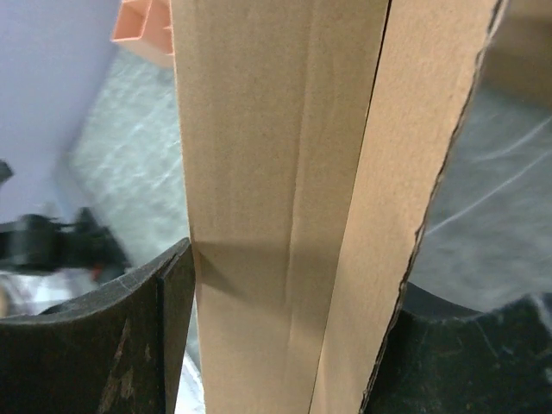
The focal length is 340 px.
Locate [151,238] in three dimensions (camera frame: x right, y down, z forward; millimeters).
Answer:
(-210, 54, 541)

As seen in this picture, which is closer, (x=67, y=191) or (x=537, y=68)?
(x=537, y=68)

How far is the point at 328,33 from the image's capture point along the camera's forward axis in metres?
0.09

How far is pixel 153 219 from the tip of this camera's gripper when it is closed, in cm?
44.5

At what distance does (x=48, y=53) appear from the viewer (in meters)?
0.64

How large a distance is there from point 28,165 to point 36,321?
2.777 feet

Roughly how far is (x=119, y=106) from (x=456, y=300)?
658 mm

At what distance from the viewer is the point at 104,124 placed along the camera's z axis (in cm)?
68.2

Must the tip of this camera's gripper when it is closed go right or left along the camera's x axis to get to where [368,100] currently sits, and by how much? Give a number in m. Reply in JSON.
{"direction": "right", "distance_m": 0.027}

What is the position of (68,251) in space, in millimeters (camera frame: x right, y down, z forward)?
(-342, 75, 537)

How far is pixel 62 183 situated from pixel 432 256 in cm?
77.1

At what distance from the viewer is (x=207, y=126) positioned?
107 millimetres

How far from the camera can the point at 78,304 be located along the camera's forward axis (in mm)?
80

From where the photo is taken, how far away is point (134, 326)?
84mm

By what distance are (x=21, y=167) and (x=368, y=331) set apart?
0.86 m

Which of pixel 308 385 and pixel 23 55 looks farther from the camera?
pixel 23 55

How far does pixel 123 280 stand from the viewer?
0.318 feet

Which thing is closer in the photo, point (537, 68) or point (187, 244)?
point (187, 244)

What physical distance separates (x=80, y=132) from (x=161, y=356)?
791 millimetres

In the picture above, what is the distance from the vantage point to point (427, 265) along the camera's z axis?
0.31 meters

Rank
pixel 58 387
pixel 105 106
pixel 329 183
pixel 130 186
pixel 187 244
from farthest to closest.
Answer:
pixel 105 106 → pixel 130 186 → pixel 187 244 → pixel 329 183 → pixel 58 387

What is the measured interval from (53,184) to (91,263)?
1.048ft

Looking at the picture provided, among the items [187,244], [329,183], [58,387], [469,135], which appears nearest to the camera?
[58,387]

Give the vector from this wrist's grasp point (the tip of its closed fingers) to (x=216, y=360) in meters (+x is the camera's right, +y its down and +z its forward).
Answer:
(-0.027, 0.054, 0.003)

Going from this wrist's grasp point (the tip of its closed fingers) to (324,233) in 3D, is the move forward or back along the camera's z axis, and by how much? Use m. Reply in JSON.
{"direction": "back", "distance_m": 0.032}

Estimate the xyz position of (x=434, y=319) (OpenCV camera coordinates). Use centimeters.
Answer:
(2.7, 2.1, 6.1)

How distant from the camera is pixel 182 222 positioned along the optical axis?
1.653ft
